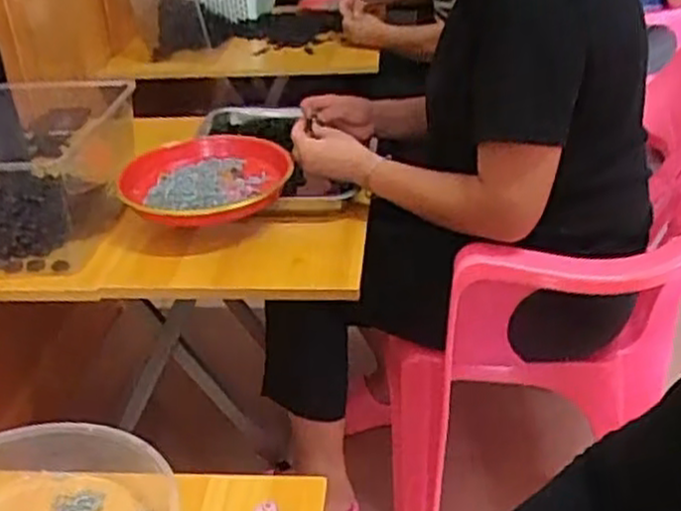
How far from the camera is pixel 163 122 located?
137.1cm

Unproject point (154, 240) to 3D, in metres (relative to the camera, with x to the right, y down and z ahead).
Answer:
(-0.252, -0.018, 1.072)

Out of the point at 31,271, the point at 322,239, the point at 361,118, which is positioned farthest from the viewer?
the point at 361,118

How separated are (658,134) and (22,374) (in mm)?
1064

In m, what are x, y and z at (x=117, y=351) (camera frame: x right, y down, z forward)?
(-0.362, 0.158, 1.263)

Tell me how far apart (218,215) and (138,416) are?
1.558 ft

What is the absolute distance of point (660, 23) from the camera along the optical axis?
6.853 ft

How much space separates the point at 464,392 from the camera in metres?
1.24

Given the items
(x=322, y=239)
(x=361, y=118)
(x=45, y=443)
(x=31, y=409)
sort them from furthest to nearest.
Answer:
(x=31, y=409)
(x=361, y=118)
(x=322, y=239)
(x=45, y=443)

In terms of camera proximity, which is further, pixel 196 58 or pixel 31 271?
pixel 196 58

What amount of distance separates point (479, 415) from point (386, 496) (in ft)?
0.96

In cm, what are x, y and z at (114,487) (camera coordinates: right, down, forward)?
(-18.2, 18.7, 61.3)

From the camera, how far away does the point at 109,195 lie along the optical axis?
3.330 feet

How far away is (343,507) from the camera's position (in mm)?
1167

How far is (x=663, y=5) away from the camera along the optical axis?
6.832 feet

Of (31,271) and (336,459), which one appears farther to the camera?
(336,459)

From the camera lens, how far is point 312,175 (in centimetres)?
106.8

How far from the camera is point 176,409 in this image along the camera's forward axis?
1.30 m

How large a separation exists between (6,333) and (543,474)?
0.93 meters

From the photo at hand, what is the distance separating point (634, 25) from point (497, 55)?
0.26m

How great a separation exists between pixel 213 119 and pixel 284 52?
56.2 cm

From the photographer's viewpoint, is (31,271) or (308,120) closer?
(31,271)

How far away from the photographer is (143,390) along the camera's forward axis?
1242 mm
